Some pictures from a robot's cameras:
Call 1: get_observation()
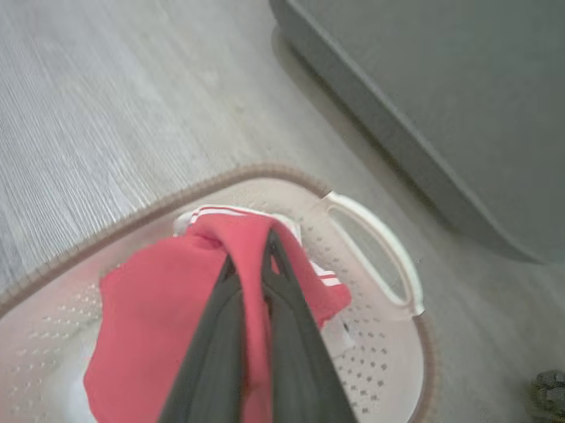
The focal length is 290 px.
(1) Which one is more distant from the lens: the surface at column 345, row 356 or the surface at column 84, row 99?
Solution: The surface at column 84, row 99.
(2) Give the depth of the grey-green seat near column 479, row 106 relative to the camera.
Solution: 278 mm.
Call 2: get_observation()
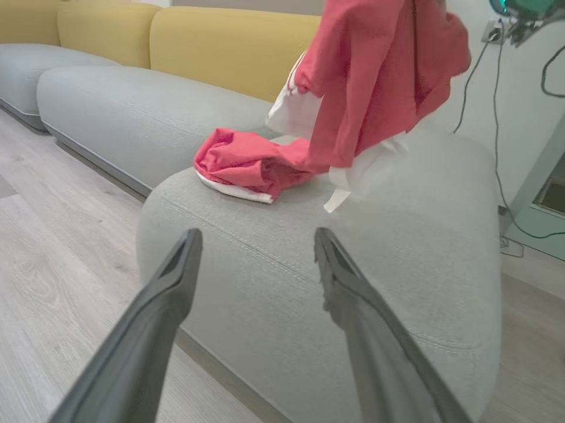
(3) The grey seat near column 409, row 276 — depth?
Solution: 365 mm.
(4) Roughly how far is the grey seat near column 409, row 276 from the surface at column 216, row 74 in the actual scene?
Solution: 1365 mm.
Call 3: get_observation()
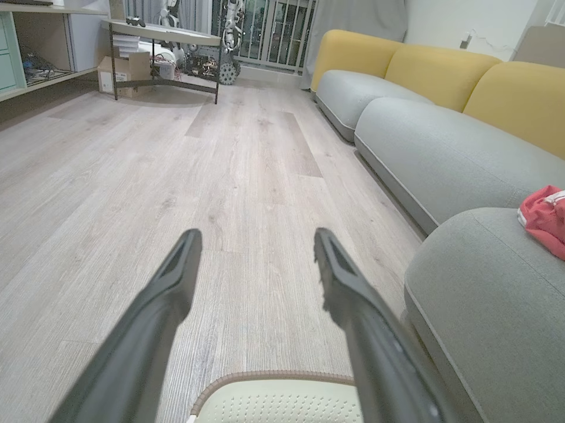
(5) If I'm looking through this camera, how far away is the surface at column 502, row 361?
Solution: 454 mm.
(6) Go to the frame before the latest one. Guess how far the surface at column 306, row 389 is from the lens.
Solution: 381 mm.
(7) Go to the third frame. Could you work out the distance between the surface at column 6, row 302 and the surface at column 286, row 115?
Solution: 2133 mm.
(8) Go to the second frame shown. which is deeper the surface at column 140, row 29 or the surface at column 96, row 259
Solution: The surface at column 140, row 29.
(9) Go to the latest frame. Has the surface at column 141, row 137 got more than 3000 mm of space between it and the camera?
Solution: No.
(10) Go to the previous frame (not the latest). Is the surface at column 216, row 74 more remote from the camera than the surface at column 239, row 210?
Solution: Yes.
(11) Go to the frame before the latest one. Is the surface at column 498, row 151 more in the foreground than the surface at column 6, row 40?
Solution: Yes.
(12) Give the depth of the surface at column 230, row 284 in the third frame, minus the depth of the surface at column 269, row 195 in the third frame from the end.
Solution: 489 mm.
